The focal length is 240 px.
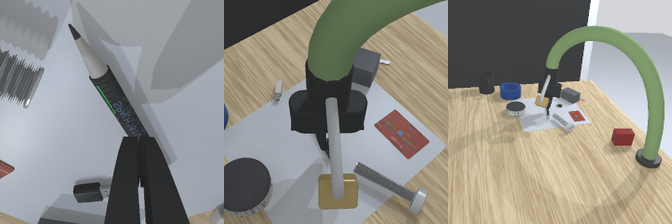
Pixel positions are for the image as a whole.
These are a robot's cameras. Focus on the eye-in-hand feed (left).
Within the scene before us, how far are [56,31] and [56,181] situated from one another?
0.123 meters

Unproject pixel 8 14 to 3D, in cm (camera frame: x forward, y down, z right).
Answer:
(10.1, -4.0, -4.3)

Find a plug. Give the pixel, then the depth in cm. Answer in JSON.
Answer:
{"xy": [91, 192], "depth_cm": 18.2}

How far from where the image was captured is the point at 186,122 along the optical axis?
5.66 inches

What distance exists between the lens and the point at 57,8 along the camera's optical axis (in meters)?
0.099

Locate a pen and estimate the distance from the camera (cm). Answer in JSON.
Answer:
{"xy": [109, 88], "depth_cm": 11.3}

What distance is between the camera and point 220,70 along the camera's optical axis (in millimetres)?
119

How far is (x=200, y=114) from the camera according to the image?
5.48 inches

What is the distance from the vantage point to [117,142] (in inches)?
6.15

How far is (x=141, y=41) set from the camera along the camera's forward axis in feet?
0.356

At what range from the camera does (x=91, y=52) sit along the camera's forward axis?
0.105 m

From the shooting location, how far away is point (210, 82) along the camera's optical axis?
0.406 feet

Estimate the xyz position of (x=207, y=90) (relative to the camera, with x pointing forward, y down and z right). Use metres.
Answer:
(0.127, -0.012, 0.052)
